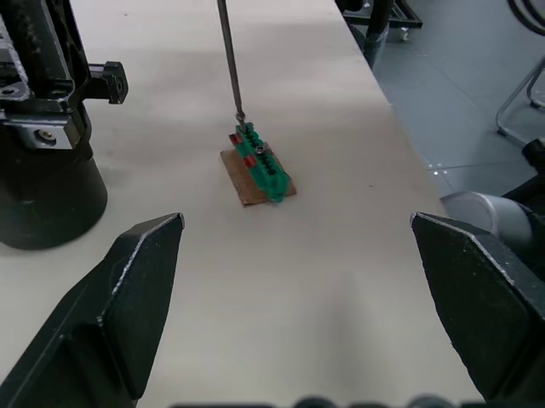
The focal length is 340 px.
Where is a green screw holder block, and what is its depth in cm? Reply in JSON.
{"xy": [269, 178], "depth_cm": 15.5}
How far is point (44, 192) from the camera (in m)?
0.118
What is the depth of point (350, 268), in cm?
14.3
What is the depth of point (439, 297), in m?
0.085
